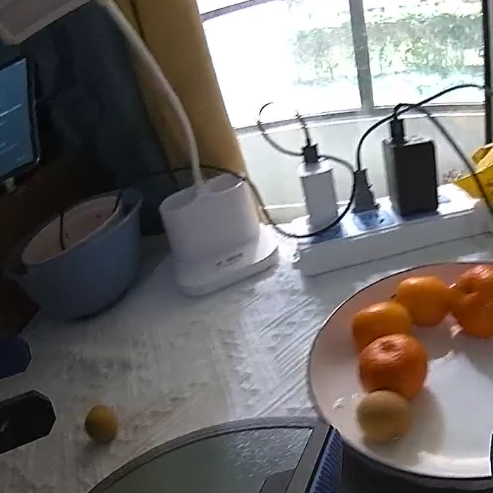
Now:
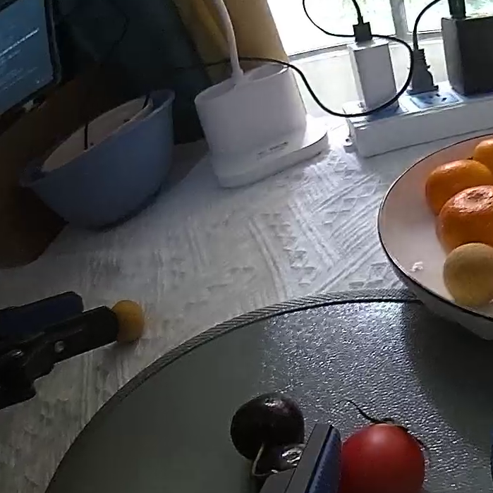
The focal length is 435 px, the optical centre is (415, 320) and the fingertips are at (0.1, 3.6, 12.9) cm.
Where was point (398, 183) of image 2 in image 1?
[331, 319]
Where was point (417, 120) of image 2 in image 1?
[356, 243]
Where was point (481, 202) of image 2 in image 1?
[390, 354]
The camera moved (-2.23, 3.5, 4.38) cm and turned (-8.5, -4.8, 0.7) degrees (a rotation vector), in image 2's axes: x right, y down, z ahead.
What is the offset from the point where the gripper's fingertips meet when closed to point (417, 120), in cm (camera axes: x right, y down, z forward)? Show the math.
Same point in image 1: (356, 243)
Lens distortion: too large to triangulate
Depth ≈ 30.7 cm
Right of the camera ≈ 0.2 cm
Down from the camera ≈ -15.3 cm
From the fingertips = (right, down, depth) - fingertips = (0.2, -15.3, 30.7) - (0.1, 3.6, 12.9) = (0.1, -18.9, 17.8) cm
Would closing now pinch that exact spot? no
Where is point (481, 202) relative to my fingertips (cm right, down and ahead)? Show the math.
Same point in image 1: (390, 354)
Lens distortion: small
Without the rotation = (390, 354) rotated by (8.5, 4.8, -0.7) degrees = (427, 289)
Shift in y = 289 - 202 = 87 px
Pixels from centre = 289 - 320 = -31 px
Depth = (focal length * move down - pixels from centre * move ahead) / shift = (435 * 3.5 - (-31) * 4.38) / 87 = (1522.5 - (-135.78)) / 87 = 1658.28 / 87 = 19.1 cm
Right of the camera ≈ 3.0 cm
Down from the camera ≈ -5.3 cm
From the fingertips = (right, down, depth) - fingertips = (3.0, -5.3, 19.1) - (0.1, 3.6, 12.9) = (2.9, -8.9, 6.2) cm
Would closing now pinch that exact spot? no
